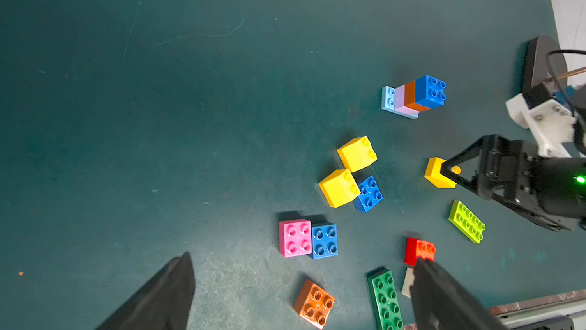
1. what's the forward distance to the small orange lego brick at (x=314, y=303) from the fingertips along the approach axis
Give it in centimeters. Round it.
Depth-wise, along the approach, the small orange lego brick at (x=314, y=303) lies in front of the fingers by 11 cm.
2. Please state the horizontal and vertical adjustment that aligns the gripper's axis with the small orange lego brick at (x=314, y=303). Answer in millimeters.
The sideways and vertical offset from the gripper's axis to the small orange lego brick at (x=314, y=303) is 11 mm right and 191 mm down.
